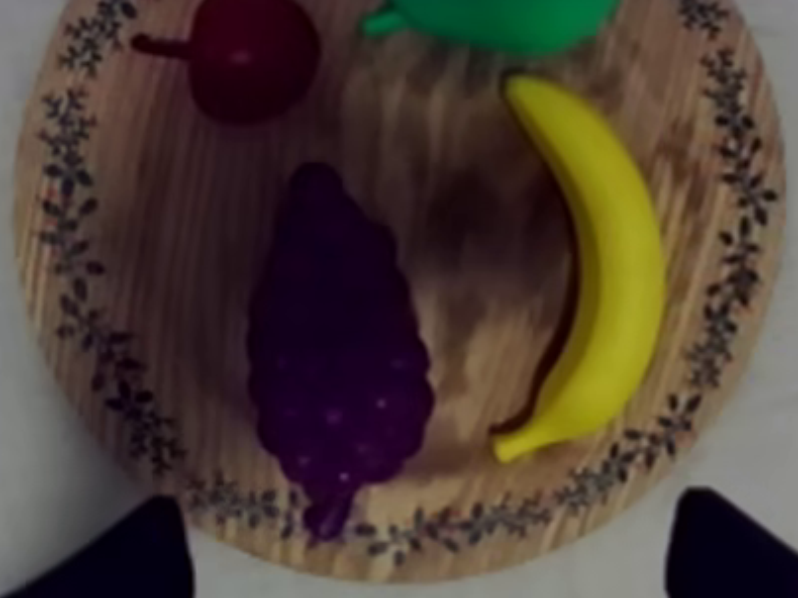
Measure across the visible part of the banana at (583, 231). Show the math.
Real span ≈ 12.2 cm
Endpoints: (577, 437), (588, 106)
Span in the image = sqrt((588 - 577)^2 + (437 - 106)^2) = 331 px
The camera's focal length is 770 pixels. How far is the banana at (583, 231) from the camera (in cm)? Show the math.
Distance from the camera = focal length * real span / span in the image = 770 * 12.2 / 331 = 28.4 cm
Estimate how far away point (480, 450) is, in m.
0.301
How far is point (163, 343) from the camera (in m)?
0.265
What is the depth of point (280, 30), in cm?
21.4
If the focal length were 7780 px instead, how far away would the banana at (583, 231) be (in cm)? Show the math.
Distance from the camera = focal length * real span / span in the image = 7780 * 12.2 / 331 = 286.8 cm
